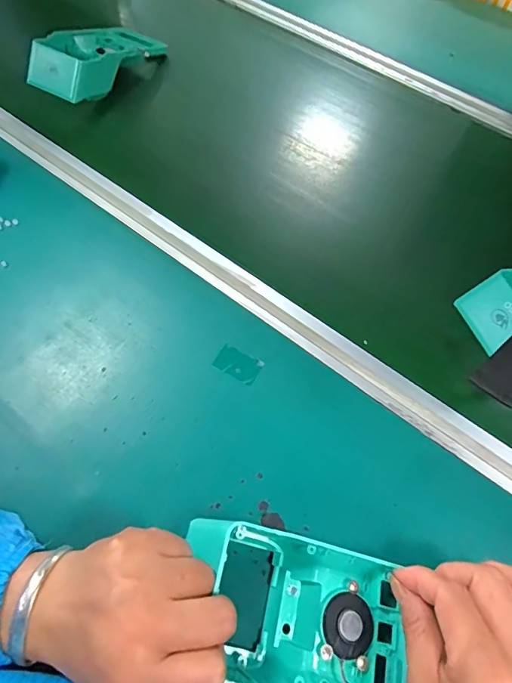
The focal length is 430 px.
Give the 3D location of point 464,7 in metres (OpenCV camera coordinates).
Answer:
(0.385, -0.616, 0.801)

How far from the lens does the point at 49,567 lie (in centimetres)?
25.1

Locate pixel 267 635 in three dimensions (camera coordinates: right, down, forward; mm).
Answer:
(7, 188, 278)

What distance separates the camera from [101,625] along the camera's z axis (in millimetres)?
211

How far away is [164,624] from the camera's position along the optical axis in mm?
212

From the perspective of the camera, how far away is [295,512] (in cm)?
32.2

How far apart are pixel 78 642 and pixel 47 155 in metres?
0.484

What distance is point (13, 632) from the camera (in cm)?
23.6

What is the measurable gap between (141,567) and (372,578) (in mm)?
157

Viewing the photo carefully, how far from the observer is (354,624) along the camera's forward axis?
0.269 m

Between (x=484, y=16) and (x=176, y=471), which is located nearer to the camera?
(x=176, y=471)

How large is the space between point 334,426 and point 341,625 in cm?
13.6

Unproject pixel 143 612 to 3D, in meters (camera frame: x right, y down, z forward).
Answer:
(-0.055, 0.132, 0.211)

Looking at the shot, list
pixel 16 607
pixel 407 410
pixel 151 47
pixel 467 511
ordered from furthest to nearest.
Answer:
pixel 151 47 > pixel 407 410 > pixel 467 511 > pixel 16 607

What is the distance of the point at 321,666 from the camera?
0.262m

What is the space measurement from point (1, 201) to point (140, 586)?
0.422 metres

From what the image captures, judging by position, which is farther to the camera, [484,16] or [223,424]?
[484,16]

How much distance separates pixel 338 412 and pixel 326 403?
1.3cm

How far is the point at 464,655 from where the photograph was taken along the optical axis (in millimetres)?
215

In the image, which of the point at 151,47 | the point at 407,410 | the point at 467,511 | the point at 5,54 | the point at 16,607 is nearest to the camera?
the point at 16,607

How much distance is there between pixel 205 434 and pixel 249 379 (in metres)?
0.060

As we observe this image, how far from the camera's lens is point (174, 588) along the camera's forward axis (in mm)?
223

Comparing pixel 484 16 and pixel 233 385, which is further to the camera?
pixel 484 16
